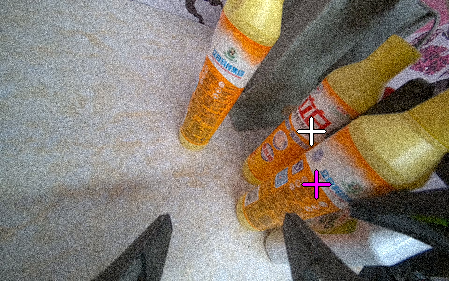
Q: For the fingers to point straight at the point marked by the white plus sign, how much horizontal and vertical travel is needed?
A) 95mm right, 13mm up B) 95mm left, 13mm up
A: A) 95mm right, 13mm up
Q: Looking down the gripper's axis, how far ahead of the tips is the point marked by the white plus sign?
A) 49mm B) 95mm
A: B) 95mm
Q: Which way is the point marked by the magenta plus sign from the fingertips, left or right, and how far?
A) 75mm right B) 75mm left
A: A) 75mm right
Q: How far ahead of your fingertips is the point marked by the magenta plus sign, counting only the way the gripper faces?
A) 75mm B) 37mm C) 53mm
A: B) 37mm
